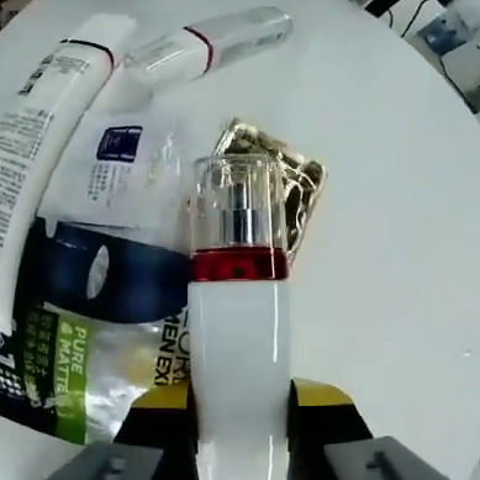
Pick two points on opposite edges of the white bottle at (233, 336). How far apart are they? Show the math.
Actual size: about 3.5 cm
Edges: (190, 336), (289, 336)
Size in the image = 289 - 190 = 99 px
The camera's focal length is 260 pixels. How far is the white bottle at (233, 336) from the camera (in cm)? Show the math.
Depth = focal length * actual size / size in the image = 260 * 3.5 / 99 = 9.2 cm
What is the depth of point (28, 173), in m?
0.081
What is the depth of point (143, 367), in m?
0.112
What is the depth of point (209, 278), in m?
0.090
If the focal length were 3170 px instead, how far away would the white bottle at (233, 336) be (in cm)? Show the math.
Depth = focal length * actual size / size in the image = 3170 * 3.5 / 99 = 112.1 cm
